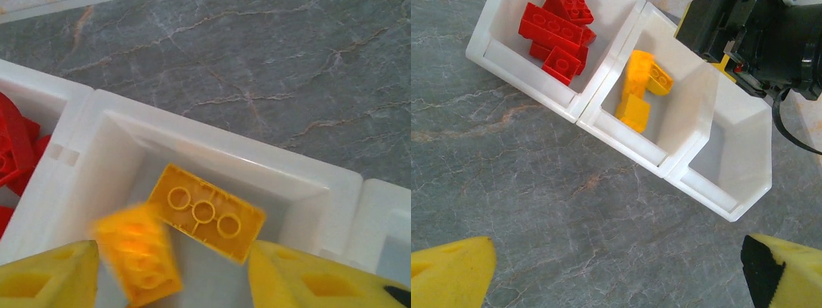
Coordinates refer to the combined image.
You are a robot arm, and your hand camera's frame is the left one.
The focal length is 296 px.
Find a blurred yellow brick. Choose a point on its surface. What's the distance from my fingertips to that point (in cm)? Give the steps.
Where the fingertips would meet: at (175, 254), depth ≈ 9.3 cm
Blurred yellow brick: at (138, 255), depth ≈ 15.8 cm
Forward = object depth - fingertip depth = 15.8 - 9.3 = 6.5 cm
Right of the fingertips ≈ -1.9 cm
Down from the fingertips ≈ 2.5 cm
Straight-line distance = √(forward² + right² + down²) = √(6.5² + (-1.9)² + 2.5²) = 7.2 cm
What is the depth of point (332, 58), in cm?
20.6
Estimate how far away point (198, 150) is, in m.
0.136
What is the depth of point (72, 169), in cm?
13.2
